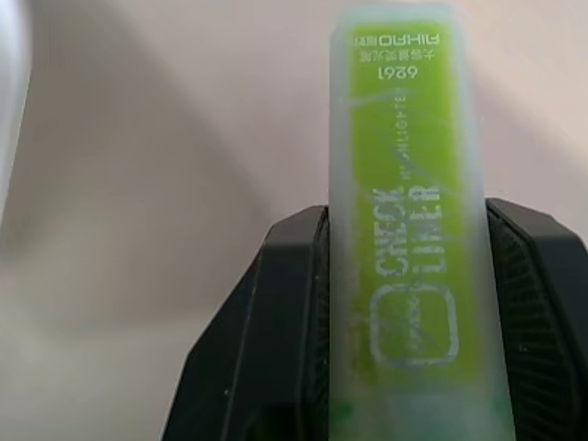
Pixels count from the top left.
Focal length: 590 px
I'm wondering how far the green marker at (407, 278) is from point (269, 253). [cm] Number only. 2.0
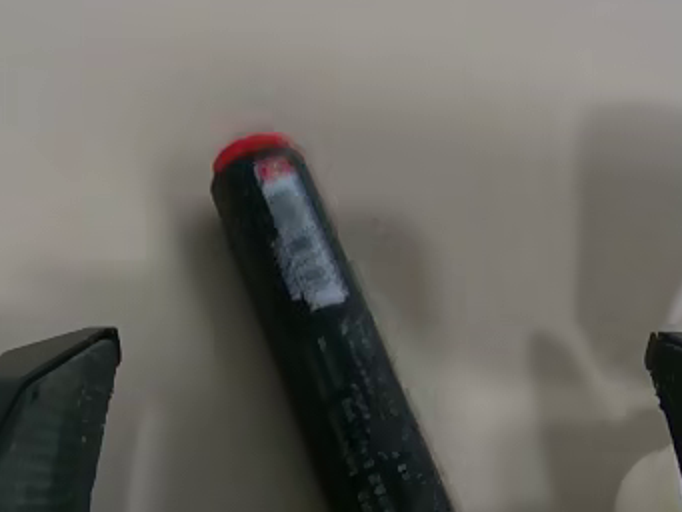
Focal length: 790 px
I'm wondering how far point (437, 269) is from the red marker at (361, 475). [cm] Number only. 4.5
